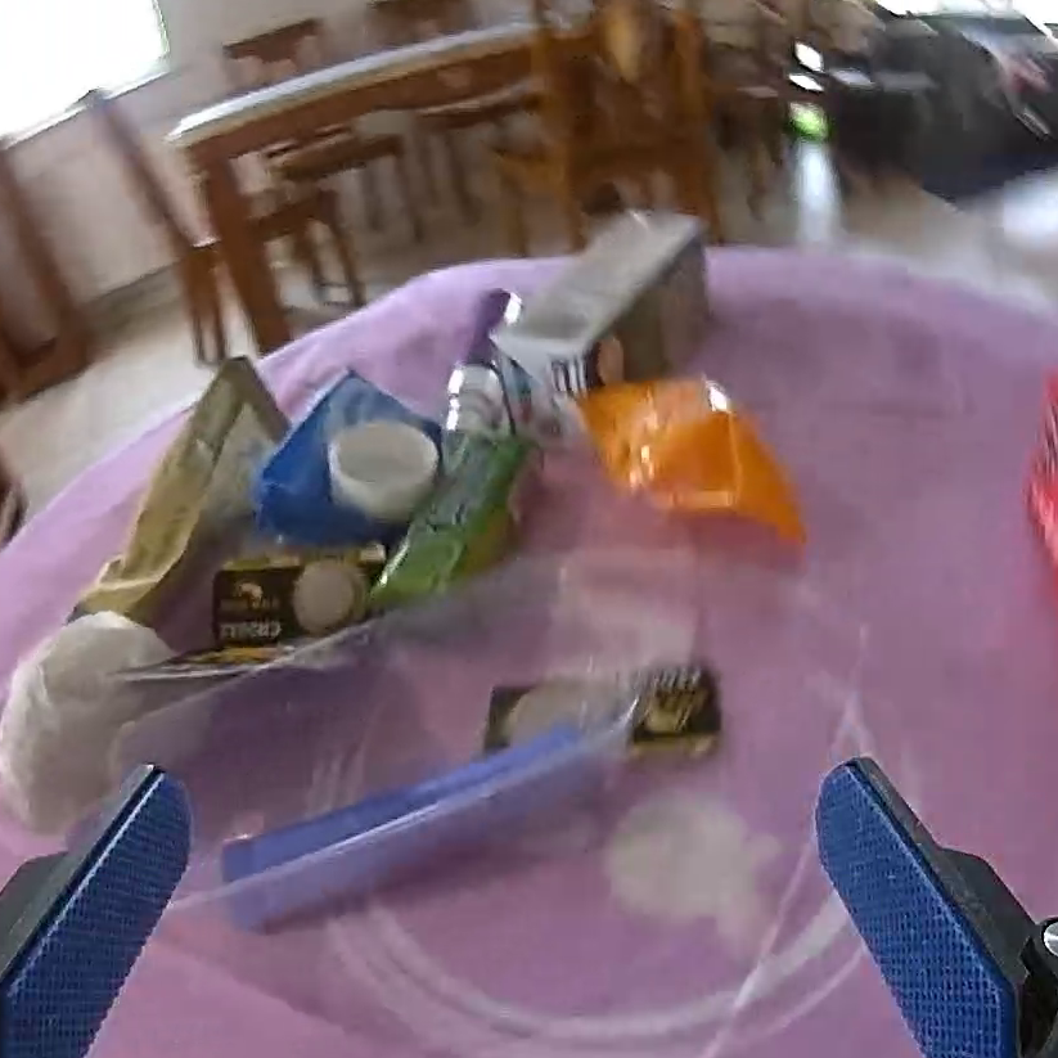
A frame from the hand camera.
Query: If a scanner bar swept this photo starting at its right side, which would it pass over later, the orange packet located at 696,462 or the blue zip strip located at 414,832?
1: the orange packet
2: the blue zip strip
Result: 2: the blue zip strip
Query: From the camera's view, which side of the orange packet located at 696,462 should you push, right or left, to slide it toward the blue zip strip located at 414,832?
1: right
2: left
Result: 1: right
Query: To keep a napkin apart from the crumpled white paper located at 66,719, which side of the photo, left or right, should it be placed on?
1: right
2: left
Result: 1: right
